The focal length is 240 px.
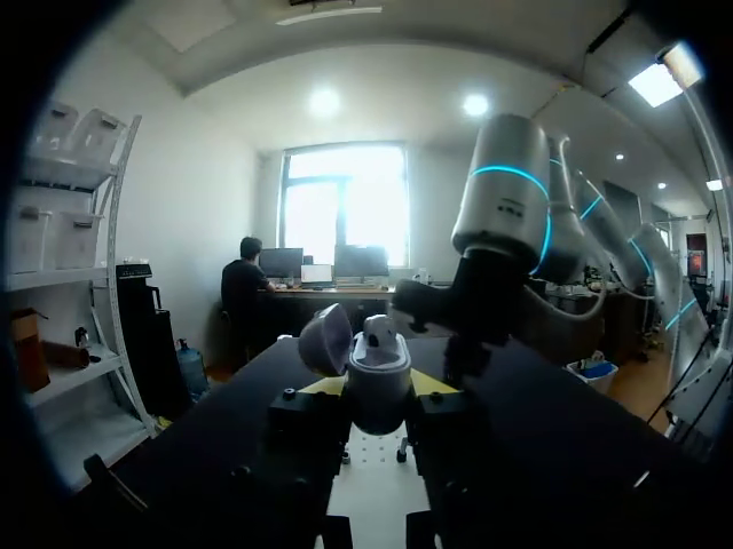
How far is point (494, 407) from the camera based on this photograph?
0.293 metres

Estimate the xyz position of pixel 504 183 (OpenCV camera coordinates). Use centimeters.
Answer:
(12.1, -9.2, 19.4)

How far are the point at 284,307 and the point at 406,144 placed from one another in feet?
7.849

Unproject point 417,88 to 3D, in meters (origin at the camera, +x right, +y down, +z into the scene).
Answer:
(0.363, -1.738, 1.660)

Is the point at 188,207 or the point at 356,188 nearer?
the point at 188,207

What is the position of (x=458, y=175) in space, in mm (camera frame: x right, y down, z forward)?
(1006, -1293, 2673)

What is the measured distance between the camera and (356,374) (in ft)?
0.291

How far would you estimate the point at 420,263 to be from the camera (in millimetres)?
2785

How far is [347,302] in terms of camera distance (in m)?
2.189

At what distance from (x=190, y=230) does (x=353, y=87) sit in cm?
193.5

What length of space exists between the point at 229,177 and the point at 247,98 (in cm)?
91.3

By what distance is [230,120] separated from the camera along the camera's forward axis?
1790mm

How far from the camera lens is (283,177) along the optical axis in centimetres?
280.4

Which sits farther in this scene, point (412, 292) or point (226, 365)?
point (226, 365)

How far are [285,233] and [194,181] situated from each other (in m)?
1.434

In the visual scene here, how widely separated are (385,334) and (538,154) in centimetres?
24.9

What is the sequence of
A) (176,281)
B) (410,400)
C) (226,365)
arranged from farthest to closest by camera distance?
(226,365) → (176,281) → (410,400)

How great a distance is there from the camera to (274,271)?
2.549 metres

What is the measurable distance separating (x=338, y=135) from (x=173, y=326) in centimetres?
266.5

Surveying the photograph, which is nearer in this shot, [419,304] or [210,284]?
[419,304]

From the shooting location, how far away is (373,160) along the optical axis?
107.71 inches

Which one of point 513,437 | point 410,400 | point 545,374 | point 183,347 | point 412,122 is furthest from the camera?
point 412,122

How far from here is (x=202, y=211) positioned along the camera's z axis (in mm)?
1762
